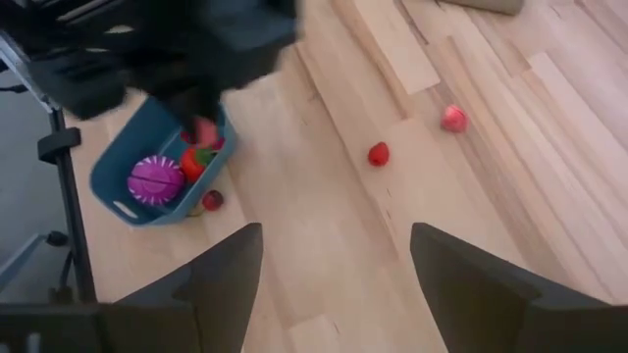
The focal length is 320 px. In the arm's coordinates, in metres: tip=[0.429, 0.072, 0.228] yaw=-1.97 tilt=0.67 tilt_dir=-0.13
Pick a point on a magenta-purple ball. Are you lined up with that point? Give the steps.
Magenta-purple ball: at (155, 181)
Going straight down, the gripper lands at: (368, 259)
Gap right in the image ≈ -0.223 m
Gap up in the image ≈ 0.080 m
Image right, in the arm's axes = (cos(yaw), sin(yaw)) = (cos(-1.97), sin(-1.97)) = (-0.389, -0.921)
Image up, in the arm's axes = (-sin(yaw), cos(yaw)) = (0.921, -0.389)
Move = gap right × image right + gap up × image up = -0.223 × (-0.389, -0.921) + 0.080 × (0.921, -0.389) = (0.160, 0.174) m
Goal = tip + move = (0.429, 0.072) + (0.160, 0.174) = (0.589, 0.246) m
Length of the move = √(0.160² + 0.174²) = 0.236 m
Lined up (within 0.02 m)? 0.236 ≥ 0.02, so no
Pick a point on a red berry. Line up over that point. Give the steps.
Red berry: at (378, 153)
Going straight down, the gripper lands at: (368, 259)
Gap right in the image ≈ 0.016 m
Gap up in the image ≈ 0.111 m
Image right, in the arm's axes = (cos(yaw), sin(yaw)) = (cos(-1.97), sin(-1.97)) = (-0.389, -0.921)
Image up, in the arm's axes = (-sin(yaw), cos(yaw)) = (0.921, -0.389)
Move = gap right × image right + gap up × image up = 0.016 × (-0.389, -0.921) + 0.111 × (0.921, -0.389) = (0.096, -0.058) m
Goal = tip + move = (0.429, 0.072) + (0.096, -0.058) = (0.525, 0.014) m
Length of the move = √(0.096² + (-0.058)²) = 0.112 m
Already lined up (within 0.02 m)? 0.112 ≥ 0.02, so no
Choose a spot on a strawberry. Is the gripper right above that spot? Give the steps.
Strawberry: at (454, 122)
Going straight down, the gripper lands at: (368, 259)
Gap right in the image ≈ 0.098 m
Gap up in the image ≈ 0.142 m
Image right, in the arm's axes = (cos(yaw), sin(yaw)) = (cos(-1.97), sin(-1.97)) = (-0.389, -0.921)
Image up, in the arm's axes = (-sin(yaw), cos(yaw)) = (0.921, -0.389)
Move = gap right × image right + gap up × image up = 0.098 × (-0.389, -0.921) + 0.142 × (0.921, -0.389) = (0.093, -0.145) m
Goal = tip + move = (0.429, 0.072) + (0.093, -0.145) = (0.522, -0.073) m
Length of the move = √(0.093² + (-0.145)²) = 0.172 m
Lined up (within 0.02 m)? 0.172 ≥ 0.02, so no
